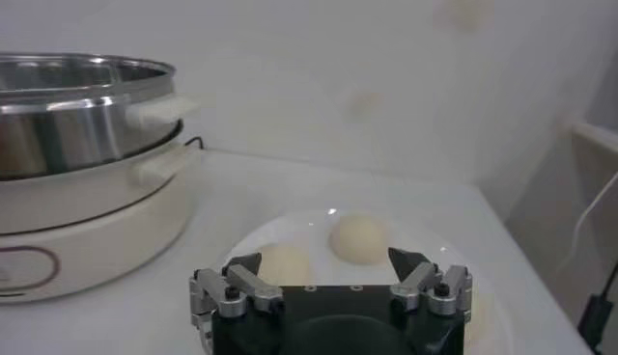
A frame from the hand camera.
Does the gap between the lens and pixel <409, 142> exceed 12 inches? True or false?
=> true
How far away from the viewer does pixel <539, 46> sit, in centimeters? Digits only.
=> 56.4
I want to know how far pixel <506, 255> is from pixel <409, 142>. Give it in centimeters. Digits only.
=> 27.6
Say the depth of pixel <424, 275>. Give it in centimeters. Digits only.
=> 16.8
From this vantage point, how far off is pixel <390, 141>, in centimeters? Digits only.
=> 66.8
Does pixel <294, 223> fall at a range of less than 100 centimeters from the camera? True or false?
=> true
